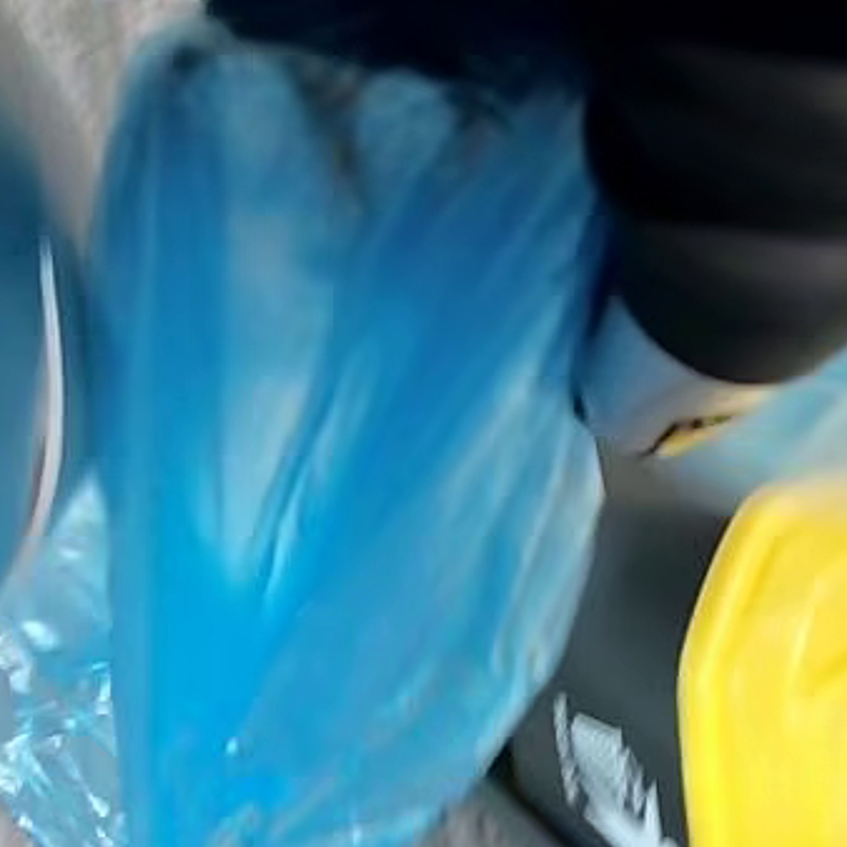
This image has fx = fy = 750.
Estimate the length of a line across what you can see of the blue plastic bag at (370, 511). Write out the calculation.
Actual size: about 8.7 cm
Opposite edges: (98, 437), (584, 569)
Apparent size = sqrt((584 - 98)^2 + (569 - 437)^2) = 504 px
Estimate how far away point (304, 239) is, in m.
0.109
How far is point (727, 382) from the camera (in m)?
0.085
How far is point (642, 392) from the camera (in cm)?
9.6
